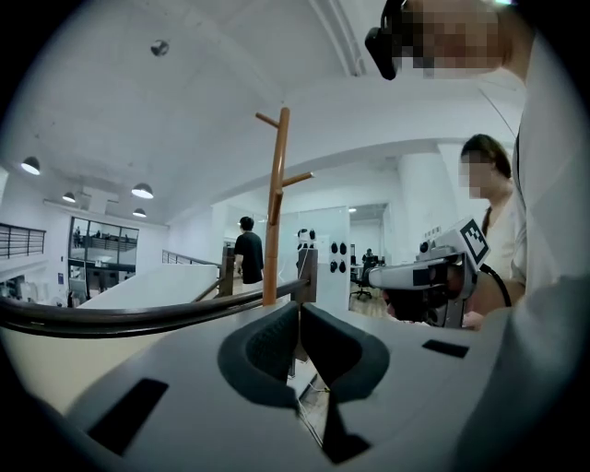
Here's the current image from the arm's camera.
estimated depth of the spot at 385,163 ... 2.6 m
sensor-to-spot at 301,222 distance ... 3.6 m
the coat rack or the spot at 207,144 in front ... The coat rack
